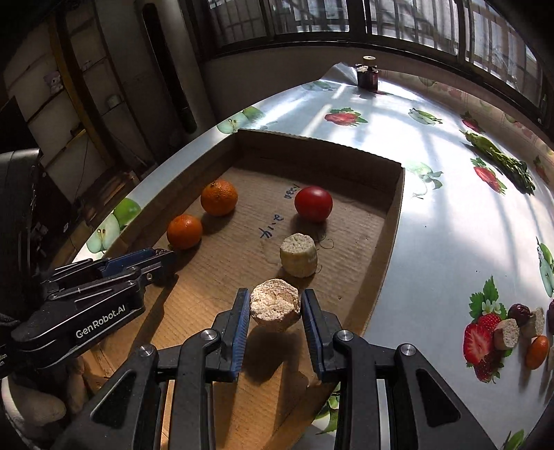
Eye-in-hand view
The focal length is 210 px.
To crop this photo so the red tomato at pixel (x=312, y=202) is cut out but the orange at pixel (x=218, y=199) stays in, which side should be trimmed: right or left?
Right.
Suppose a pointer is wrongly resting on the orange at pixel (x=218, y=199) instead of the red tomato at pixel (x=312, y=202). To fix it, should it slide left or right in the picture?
Right.
